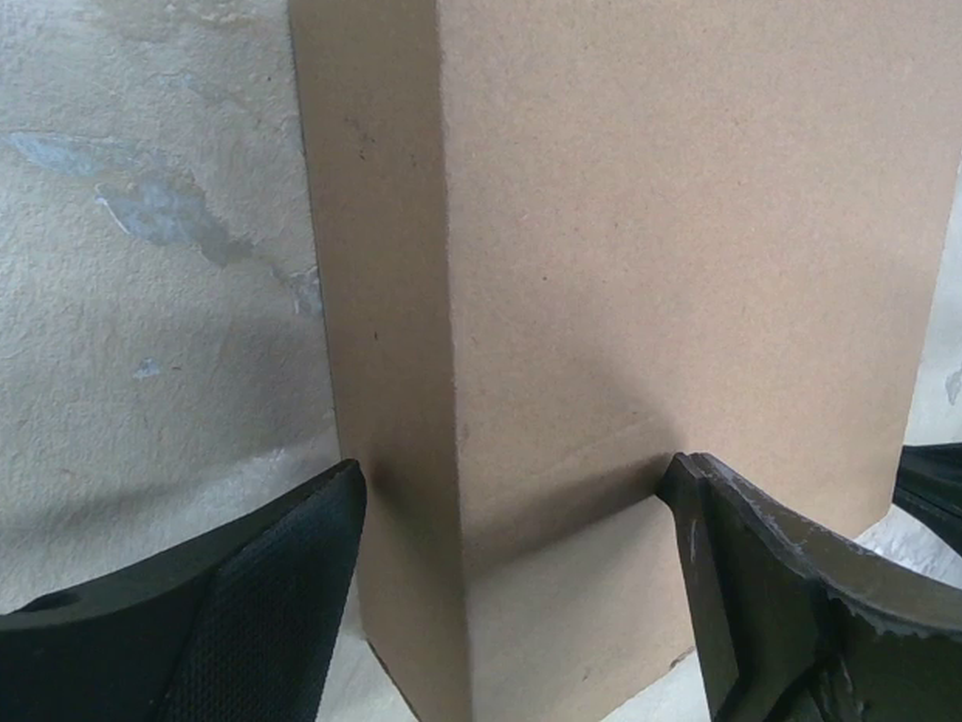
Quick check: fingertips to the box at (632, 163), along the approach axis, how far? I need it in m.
That'd be 0.027 metres.
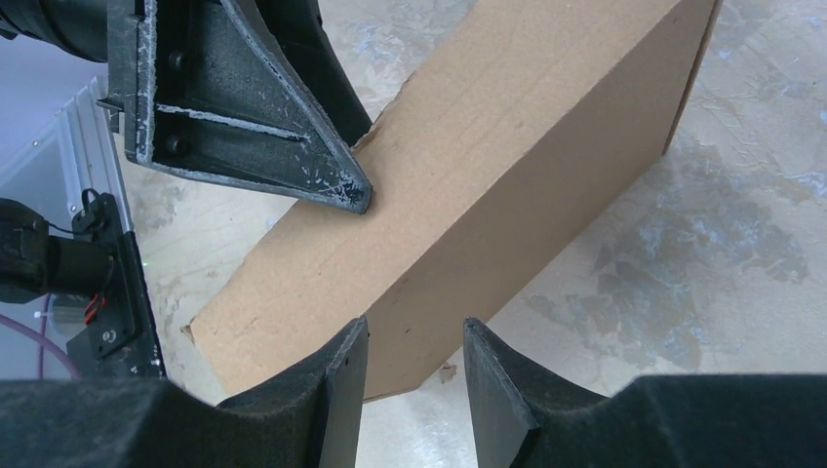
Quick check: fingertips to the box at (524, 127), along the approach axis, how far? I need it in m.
That'd be 0.053 metres.
